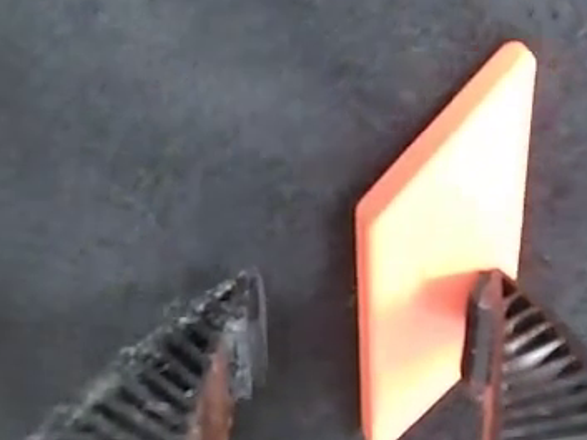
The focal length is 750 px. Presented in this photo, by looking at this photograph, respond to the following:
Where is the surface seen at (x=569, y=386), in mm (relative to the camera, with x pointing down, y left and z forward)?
(22, -36, 99)

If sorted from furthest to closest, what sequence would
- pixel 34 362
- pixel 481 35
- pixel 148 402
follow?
pixel 34 362 → pixel 481 35 → pixel 148 402

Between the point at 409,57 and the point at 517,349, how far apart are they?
4.9 centimetres

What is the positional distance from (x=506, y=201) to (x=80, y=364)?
0.084 metres

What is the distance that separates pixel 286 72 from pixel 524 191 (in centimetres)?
4.8

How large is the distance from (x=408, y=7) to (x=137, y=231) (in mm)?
60

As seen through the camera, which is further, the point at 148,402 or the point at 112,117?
the point at 112,117

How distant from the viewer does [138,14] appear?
11.6cm

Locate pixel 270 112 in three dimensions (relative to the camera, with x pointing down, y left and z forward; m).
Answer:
(-0.018, 0.004, 0.125)

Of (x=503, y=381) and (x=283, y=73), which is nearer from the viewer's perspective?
(x=503, y=381)

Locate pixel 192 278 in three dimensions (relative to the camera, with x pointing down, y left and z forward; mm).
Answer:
(11, 18, 138)

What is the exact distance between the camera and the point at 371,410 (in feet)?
0.492

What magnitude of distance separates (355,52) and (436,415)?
0.079 meters

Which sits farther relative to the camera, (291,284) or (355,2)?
(291,284)

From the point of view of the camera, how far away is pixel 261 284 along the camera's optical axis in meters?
0.138

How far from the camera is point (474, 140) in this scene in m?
0.125

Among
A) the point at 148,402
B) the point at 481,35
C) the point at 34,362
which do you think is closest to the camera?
the point at 148,402

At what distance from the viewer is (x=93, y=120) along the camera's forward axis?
123 mm

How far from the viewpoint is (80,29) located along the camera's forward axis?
0.117 m

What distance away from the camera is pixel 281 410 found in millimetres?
154

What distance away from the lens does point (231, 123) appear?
0.125 metres

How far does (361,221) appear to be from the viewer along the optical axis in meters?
0.132
